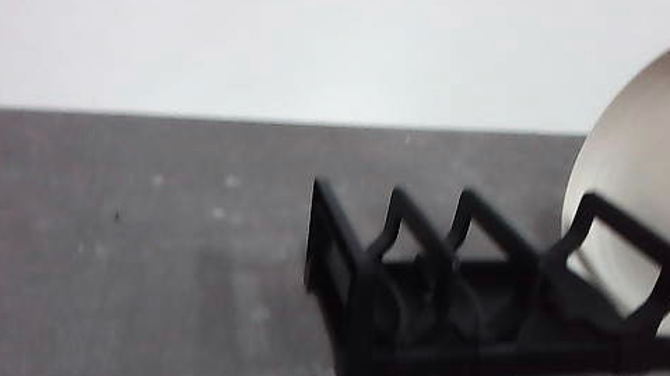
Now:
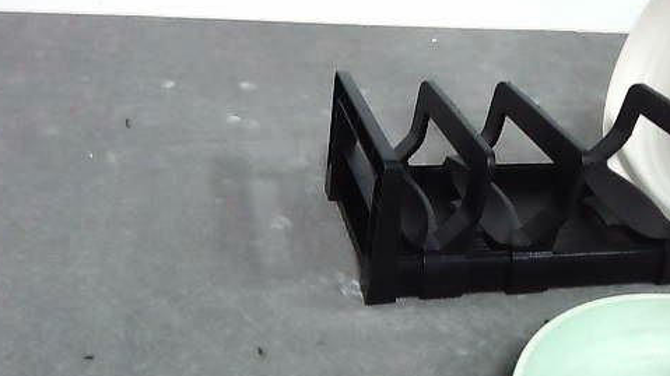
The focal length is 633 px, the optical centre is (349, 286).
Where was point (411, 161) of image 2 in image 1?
[385, 259]
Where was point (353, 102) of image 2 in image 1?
[329, 207]
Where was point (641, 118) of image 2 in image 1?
[596, 220]
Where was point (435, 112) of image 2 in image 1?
[406, 216]
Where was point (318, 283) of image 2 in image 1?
[295, 373]
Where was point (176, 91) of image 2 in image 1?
[165, 186]
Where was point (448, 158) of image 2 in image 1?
[418, 256]
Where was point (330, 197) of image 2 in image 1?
[309, 290]
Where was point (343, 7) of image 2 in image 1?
[323, 110]
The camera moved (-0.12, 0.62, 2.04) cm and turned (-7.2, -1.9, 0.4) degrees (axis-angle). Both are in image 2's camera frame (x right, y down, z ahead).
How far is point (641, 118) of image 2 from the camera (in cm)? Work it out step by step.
Match in image 1: (596, 220)
Lens distortion: small
Corrected for the turn = (596, 220) rotated by (7.2, 1.9, -0.4) degrees = (625, 135)
Disparity in y = 135 − 118 = 17 px
Pixels from centre = 135 − 286 = -151 px
Depth = (focal length × move down − pixels from centre × move ahead) ÷ disparity = (633 × 0.62 − (-151) × 2.04) ÷ 17 = (392.46 − (-308.04)) ÷ 17 = 700.5 ÷ 17 = 41.2 cm
